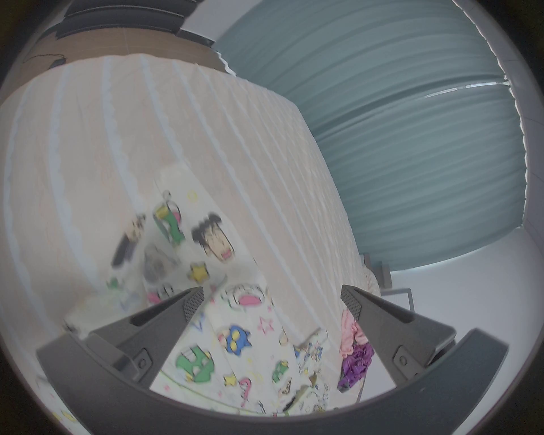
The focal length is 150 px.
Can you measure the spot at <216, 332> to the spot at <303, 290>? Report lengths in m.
I get 0.230 m.

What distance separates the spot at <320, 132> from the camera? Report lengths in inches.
The camera is 43.5 in from the spot at <320, 132>.

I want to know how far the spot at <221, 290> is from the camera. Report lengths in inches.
6.8 in or so.

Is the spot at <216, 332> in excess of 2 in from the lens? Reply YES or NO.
YES

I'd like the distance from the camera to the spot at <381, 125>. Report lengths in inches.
I'd estimate 33.8 in.

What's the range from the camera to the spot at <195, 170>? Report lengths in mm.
The spot at <195, 170> sits about 191 mm away.

